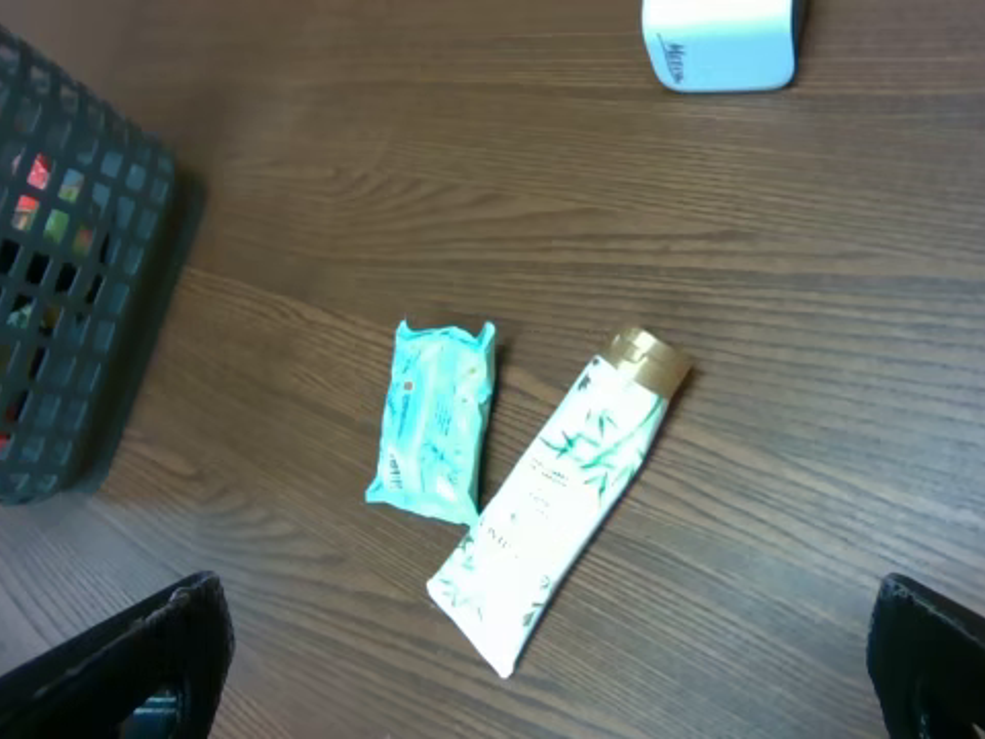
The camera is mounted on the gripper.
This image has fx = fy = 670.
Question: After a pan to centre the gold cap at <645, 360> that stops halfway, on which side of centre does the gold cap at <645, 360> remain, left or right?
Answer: right

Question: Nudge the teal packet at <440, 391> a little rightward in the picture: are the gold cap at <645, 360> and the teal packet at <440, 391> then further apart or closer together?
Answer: closer together

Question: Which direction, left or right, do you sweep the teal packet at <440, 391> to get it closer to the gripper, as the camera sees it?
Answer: right

